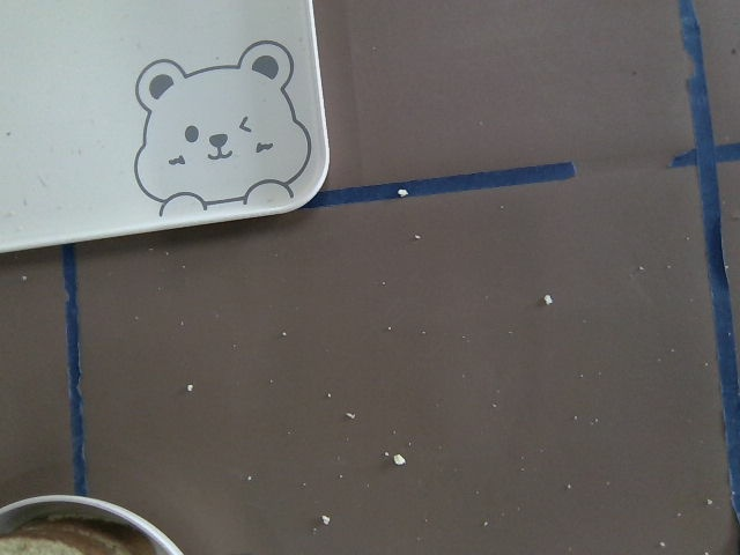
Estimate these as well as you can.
distance the surface at column 676, row 116 to the surface at column 229, row 380: 31 centimetres
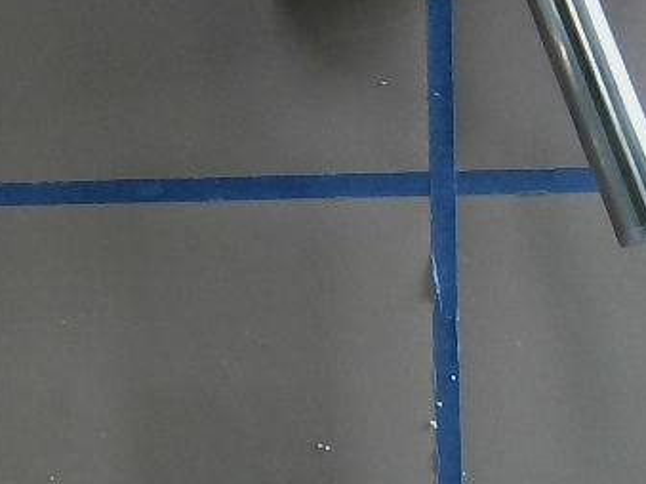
distance the surface at column 570, row 214 to the surface at column 90, row 195: 20 centimetres
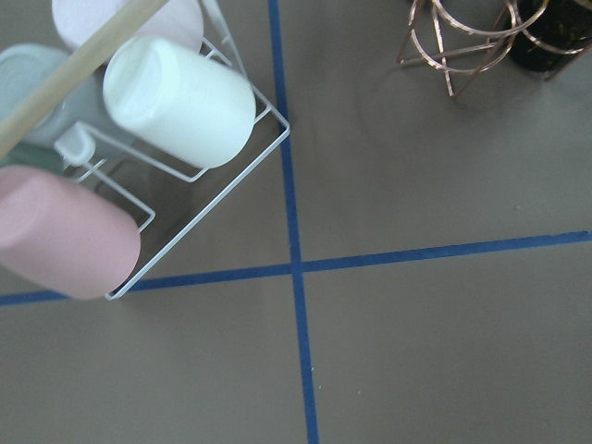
distance the surface at column 217, row 271 to the surface at column 469, row 390: 25 centimetres
